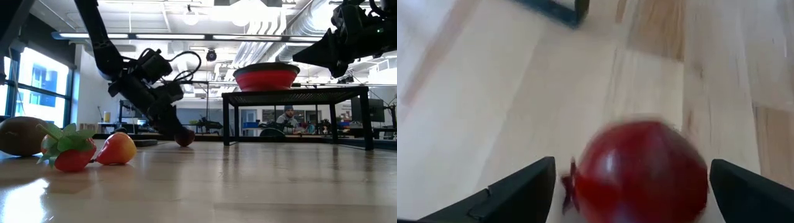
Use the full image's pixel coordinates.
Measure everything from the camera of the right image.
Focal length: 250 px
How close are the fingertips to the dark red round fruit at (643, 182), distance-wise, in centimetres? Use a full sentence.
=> Measured at the fingertips, my distance to the dark red round fruit at (643, 182) is 3.5 centimetres.
